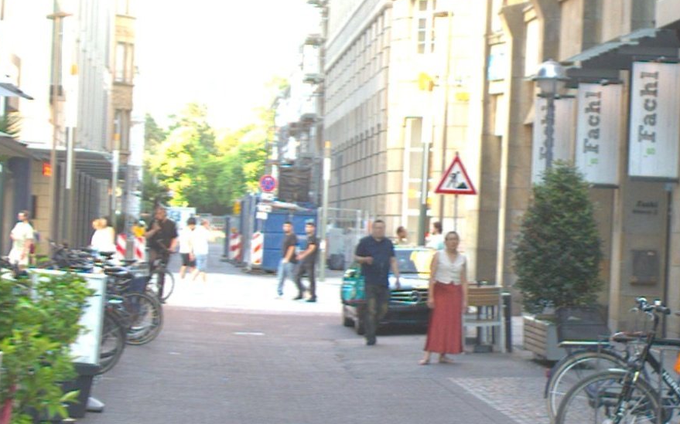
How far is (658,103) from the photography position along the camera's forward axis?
33234mm

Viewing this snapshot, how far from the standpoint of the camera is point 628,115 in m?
38.0

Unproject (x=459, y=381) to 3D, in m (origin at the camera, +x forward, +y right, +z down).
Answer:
(29.28, 1.33, 1.86)

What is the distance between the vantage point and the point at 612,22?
42.5 meters

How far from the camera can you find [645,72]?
37333 mm

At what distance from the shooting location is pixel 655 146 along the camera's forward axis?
33.2 m

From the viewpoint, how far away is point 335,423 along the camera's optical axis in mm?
22971

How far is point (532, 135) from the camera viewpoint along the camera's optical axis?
52.1 meters

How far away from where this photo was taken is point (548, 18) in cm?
5195

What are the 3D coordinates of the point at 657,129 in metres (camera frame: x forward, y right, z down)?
(33.22, 3.97, -1.03)

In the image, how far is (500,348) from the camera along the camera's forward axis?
34.4 m
